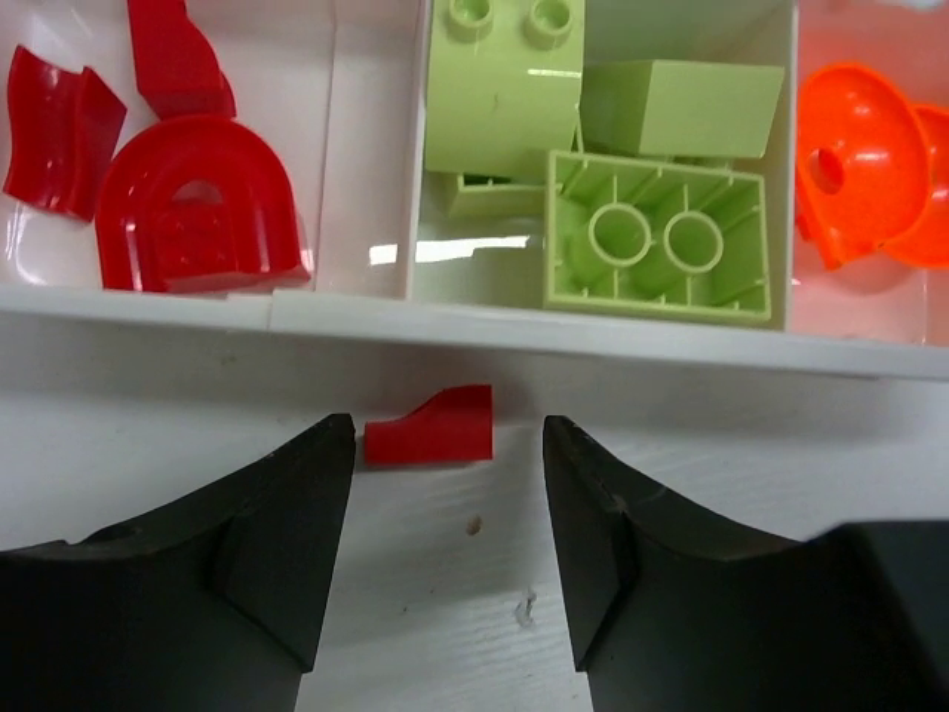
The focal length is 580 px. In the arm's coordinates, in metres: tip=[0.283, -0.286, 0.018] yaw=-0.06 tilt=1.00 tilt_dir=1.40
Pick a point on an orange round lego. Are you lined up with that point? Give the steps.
Orange round lego: pixel (865, 186)
Where the gripper would land, going straight down: (455, 427)
Gap right in the picture ≈ 0.102 m
Gap up in the picture ≈ 0.060 m
Picture right, in the arm's axes = (cos(yaw), sin(yaw)) = (cos(-0.06), sin(-0.06)) = (0.998, -0.060)
Picture up, in the arm's axes = (-sin(yaw), cos(yaw)) = (0.060, 0.998)
Move = gap right × picture right + gap up × picture up = 0.102 × (0.998, -0.060) + 0.060 × (0.060, 0.998) = (0.105, 0.054) m
New position = tip + move = (0.283, -0.286) + (0.105, 0.054) = (0.388, -0.232) m
Distance to move = √(0.105² + 0.054²) = 0.118 m
Lined up (within 0.02 m)? 0.118 ≥ 0.02, so no
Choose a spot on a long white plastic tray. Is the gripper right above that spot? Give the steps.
Long white plastic tray: pixel (323, 73)
Where the gripper would land, going straight down: (455, 427)
Gap right in the picture ≈ -0.036 m
Gap up in the picture ≈ 0.095 m
Picture right, in the arm's axes = (cos(yaw), sin(yaw)) = (cos(-0.06), sin(-0.06)) = (0.998, -0.060)
Picture up, in the arm's axes = (-sin(yaw), cos(yaw)) = (0.060, 0.998)
Move = gap right × picture right + gap up × picture up = -0.036 × (0.998, -0.060) + 0.095 × (0.060, 0.998) = (-0.030, 0.097) m
New position = tip + move = (0.283, -0.286) + (-0.030, 0.097) = (0.253, -0.189) m
Distance to move = √((-0.030)² + 0.097²) = 0.102 m
Lined up (within 0.02 m)? 0.102 ≥ 0.02, so no
